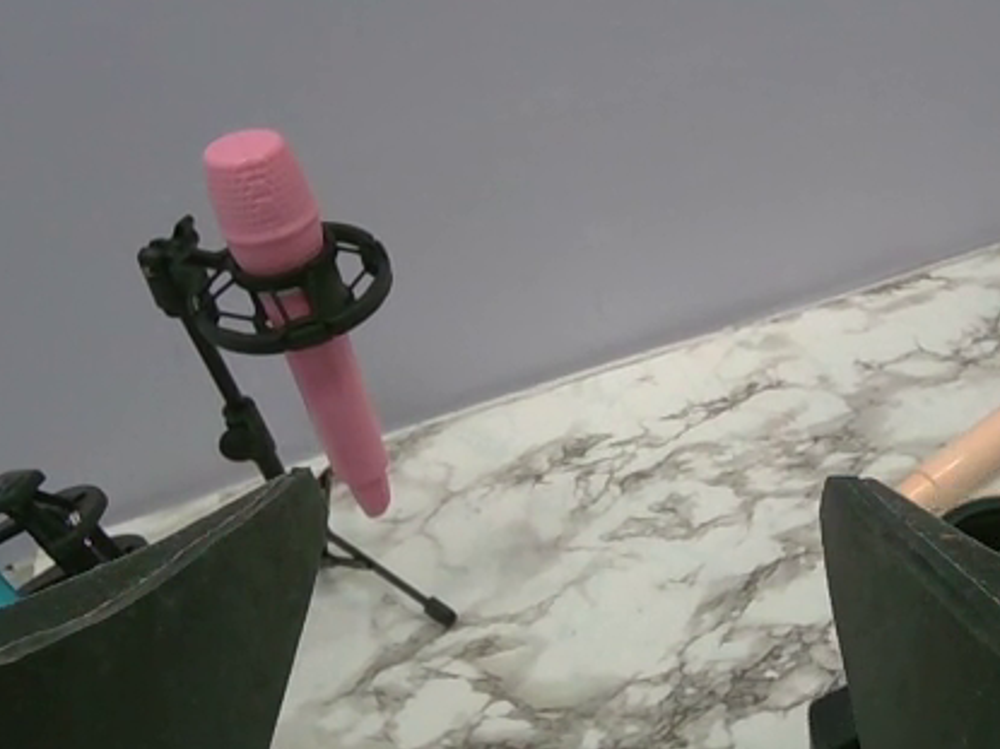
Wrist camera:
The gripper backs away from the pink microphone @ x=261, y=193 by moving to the right.
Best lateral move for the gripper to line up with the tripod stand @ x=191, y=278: left.
